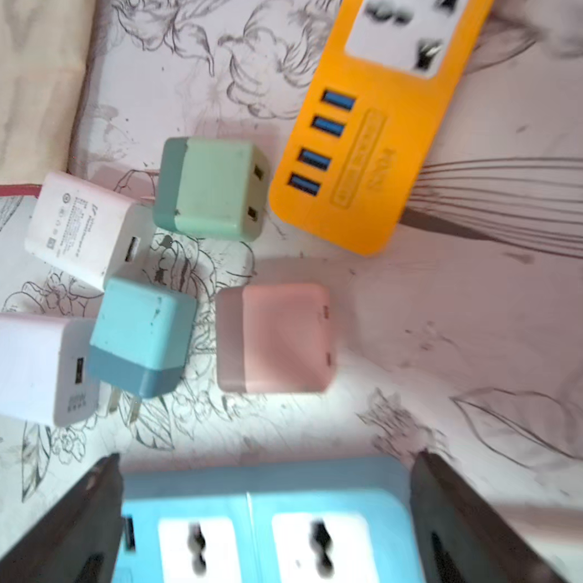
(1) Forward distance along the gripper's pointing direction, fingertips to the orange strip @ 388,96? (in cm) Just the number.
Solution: 8.2
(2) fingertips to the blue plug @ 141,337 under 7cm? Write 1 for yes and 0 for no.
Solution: 0
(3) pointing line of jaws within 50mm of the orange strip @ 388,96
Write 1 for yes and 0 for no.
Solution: 0
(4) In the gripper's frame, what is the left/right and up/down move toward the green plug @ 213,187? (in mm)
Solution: 25 to the left, 44 up
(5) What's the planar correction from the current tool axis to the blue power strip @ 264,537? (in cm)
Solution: 0.2 to the left, 5.6 down
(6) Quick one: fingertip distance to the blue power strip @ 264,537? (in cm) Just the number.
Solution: 5.9
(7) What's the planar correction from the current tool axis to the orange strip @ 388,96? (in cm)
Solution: 4.2 to the right, 7.9 up
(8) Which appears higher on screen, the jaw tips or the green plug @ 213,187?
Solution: the green plug @ 213,187
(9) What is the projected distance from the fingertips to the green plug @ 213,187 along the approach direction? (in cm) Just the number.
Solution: 9.9
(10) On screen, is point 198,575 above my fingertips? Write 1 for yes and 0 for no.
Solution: 0
